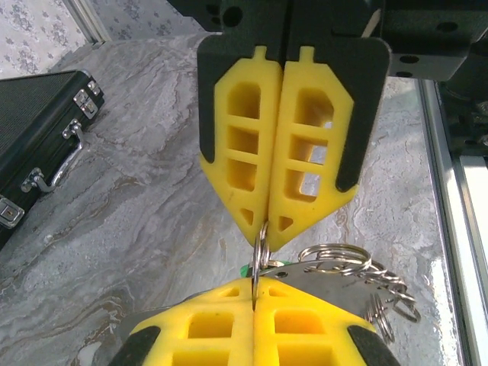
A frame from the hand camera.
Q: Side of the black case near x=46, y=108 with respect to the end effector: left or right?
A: left
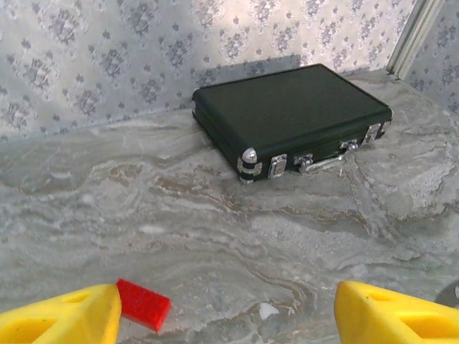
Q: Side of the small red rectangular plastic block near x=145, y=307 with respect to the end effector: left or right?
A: left
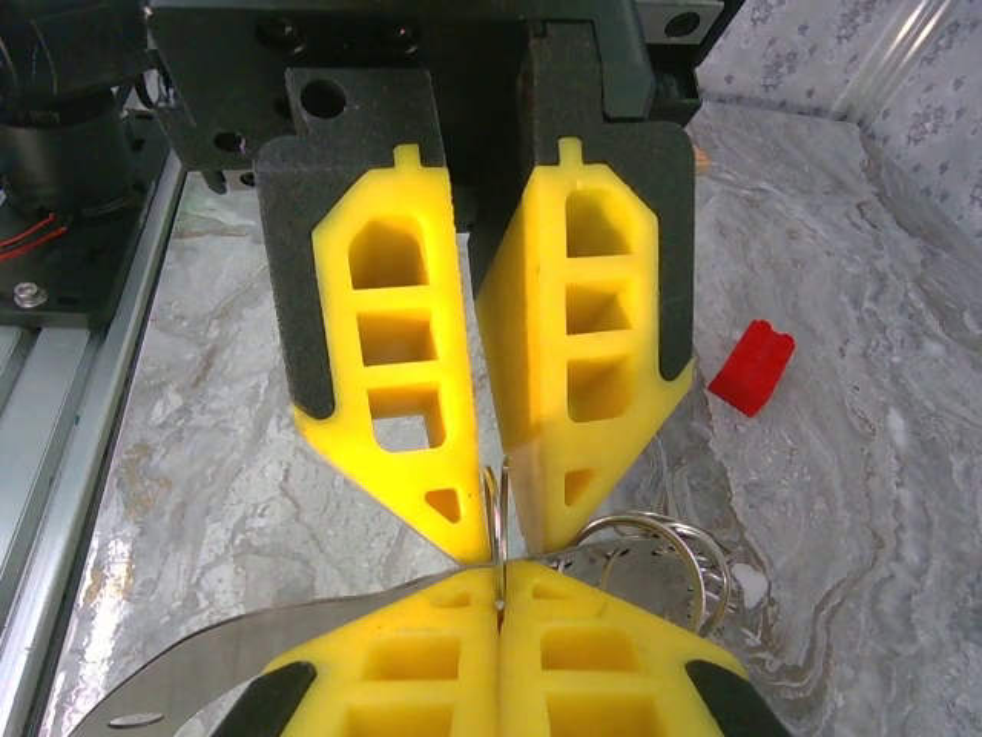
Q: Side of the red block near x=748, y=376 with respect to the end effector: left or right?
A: right
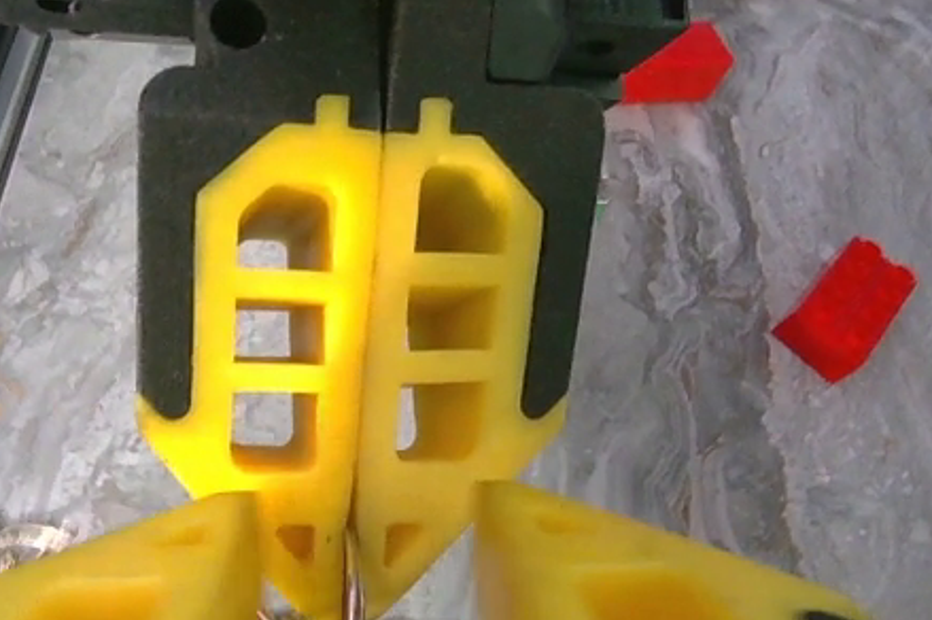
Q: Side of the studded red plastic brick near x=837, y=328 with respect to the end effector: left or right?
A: right
